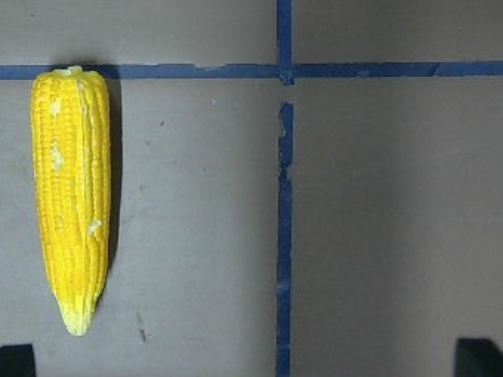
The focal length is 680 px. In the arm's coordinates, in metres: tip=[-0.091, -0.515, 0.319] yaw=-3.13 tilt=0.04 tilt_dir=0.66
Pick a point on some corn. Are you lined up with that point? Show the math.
Corn: at (68, 98)
Where the gripper would land: (219, 133)
Gap right in the picture ≈ -0.096 m
Gap up in the picture ≈ 0.031 m
Picture right, in the arm's axes = (cos(yaw), sin(yaw)) = (cos(-3.13), sin(-3.13)) = (-1.000, -0.012)
Picture up, in the arm's axes = (-sin(yaw), cos(yaw)) = (0.012, -1.000)
Move = gap right · picture right + gap up · picture up = -0.096 · (-1.000, -0.012) + 0.031 · (0.012, -1.000) = (0.096, -0.030) m
Goal = tip + move = (-0.091, -0.515) + (0.096, -0.030) = (0.005, -0.545) m
Length of the move = √(0.096² + (-0.030)²) = 0.101 m
Lined up (within 0.02 m)? 0.101 ≥ 0.02, so no
